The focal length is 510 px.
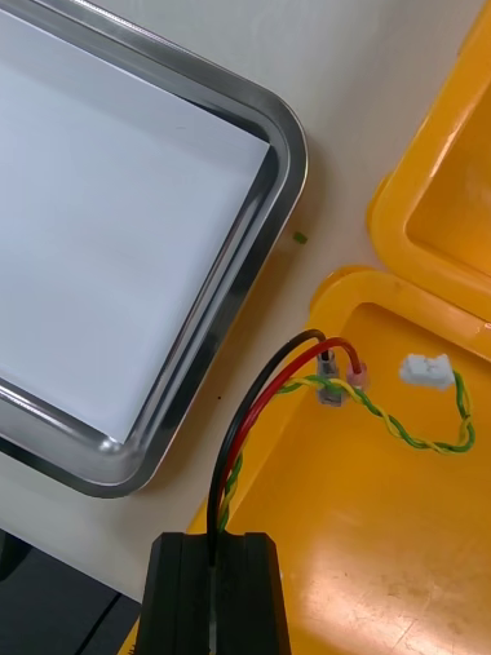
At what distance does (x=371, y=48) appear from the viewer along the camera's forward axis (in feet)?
0.871

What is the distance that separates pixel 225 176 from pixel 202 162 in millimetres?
15

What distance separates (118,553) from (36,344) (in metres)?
0.161

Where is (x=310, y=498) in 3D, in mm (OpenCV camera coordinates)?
(41, 109, 335)

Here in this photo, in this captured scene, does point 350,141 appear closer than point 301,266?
Yes

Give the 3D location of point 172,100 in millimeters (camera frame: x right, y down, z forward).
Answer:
(-40, -126, 274)

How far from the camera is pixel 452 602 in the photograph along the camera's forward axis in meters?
0.345

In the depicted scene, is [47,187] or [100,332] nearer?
[47,187]

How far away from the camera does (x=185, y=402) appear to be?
29.4cm

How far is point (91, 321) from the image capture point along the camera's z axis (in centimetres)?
31.4

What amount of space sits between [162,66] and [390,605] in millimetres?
358

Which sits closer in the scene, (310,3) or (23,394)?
(310,3)

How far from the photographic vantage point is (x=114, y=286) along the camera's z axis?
0.307m

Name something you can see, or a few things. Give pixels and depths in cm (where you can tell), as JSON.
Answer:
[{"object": "metal tray", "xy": [284, 153], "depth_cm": 25.7}, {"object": "cables", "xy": [262, 394]}]

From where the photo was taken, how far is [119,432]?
0.333 meters

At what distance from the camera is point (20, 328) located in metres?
0.320

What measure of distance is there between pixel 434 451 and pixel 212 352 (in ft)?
0.494

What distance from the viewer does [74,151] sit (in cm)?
28.7
